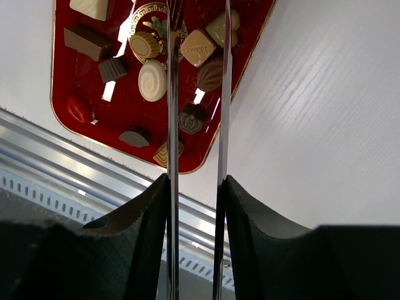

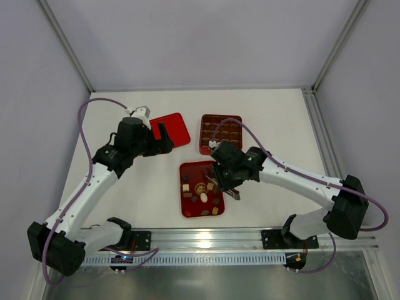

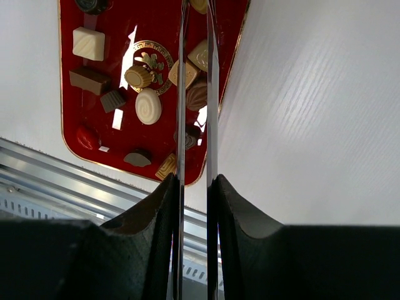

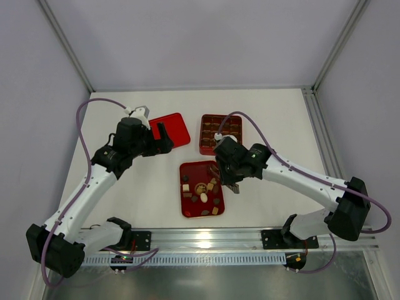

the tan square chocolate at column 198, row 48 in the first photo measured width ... 2.7 centimetres
